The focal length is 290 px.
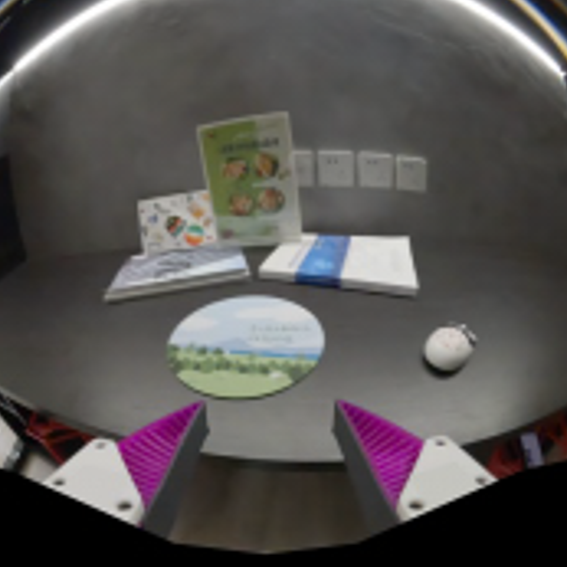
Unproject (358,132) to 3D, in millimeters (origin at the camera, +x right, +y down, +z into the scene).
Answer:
(192, -377, 629)

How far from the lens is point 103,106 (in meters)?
0.592

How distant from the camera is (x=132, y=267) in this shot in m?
0.615

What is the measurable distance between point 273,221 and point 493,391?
0.570m

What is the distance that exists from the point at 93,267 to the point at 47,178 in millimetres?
426

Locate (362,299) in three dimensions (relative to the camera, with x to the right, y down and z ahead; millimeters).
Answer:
(136, 27, 482)

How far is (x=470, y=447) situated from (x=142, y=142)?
0.923 metres

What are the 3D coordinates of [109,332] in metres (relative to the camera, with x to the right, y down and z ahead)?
(-0.287, 0.080, 0.409)

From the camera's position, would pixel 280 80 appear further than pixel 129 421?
Yes

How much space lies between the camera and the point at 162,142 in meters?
0.655

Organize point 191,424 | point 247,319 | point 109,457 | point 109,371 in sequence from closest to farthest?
point 109,457
point 191,424
point 109,371
point 247,319

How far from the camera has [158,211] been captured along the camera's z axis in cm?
69.8

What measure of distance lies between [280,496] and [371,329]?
1.020 metres

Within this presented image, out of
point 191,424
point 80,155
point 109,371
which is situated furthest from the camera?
point 80,155

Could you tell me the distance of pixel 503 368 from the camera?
295 mm

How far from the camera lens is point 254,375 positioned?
1.058ft

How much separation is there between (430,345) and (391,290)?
17.1 centimetres

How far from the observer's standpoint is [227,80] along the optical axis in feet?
1.904

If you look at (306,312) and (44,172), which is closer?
(306,312)

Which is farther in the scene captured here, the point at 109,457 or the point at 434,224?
the point at 434,224

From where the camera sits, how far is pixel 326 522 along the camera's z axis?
33.01 inches

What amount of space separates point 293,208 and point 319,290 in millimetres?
234

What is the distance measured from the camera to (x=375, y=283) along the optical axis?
492 mm
